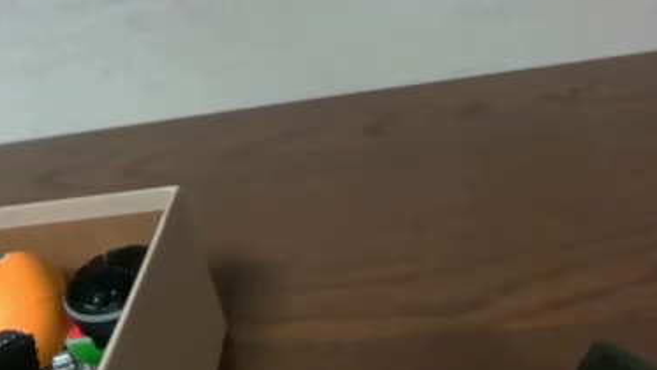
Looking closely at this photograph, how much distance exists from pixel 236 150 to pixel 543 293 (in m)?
0.31

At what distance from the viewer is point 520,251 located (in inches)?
14.20

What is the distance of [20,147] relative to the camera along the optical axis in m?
0.63

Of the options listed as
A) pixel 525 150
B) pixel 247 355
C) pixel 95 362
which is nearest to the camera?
pixel 95 362

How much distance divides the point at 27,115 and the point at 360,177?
40.7cm

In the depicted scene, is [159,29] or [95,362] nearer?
[95,362]

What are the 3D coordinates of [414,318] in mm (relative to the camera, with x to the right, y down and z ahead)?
(48, 75, 327)

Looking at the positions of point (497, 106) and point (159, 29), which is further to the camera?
point (159, 29)

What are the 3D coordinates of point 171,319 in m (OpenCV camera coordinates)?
(-0.071, 0.061, 0.255)

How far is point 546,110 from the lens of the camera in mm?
512

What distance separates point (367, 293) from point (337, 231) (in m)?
0.07

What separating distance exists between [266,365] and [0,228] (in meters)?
0.16

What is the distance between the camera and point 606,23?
1.878ft

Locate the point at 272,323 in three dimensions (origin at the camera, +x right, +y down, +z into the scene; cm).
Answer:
(-3.4, 8.2, 33.9)

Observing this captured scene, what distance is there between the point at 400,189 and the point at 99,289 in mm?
245

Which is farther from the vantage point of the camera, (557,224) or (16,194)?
(16,194)

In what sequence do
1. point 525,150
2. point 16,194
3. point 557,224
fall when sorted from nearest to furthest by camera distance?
point 557,224 < point 525,150 < point 16,194

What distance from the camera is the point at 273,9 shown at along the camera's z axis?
563 mm

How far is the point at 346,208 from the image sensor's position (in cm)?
42.7

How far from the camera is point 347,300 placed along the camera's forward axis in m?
0.35

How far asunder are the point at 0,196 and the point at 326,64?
1.135 ft

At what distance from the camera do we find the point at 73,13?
564 millimetres

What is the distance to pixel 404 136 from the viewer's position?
1.675ft
